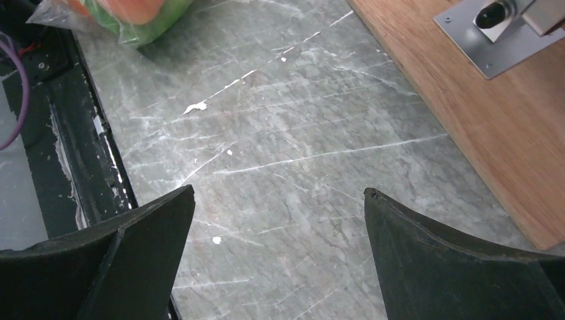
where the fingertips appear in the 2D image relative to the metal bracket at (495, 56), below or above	Below
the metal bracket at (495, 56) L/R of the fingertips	Right
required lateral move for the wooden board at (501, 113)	Right
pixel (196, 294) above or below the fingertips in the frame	Below
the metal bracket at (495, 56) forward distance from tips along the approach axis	8 in
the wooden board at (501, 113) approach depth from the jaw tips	6 in
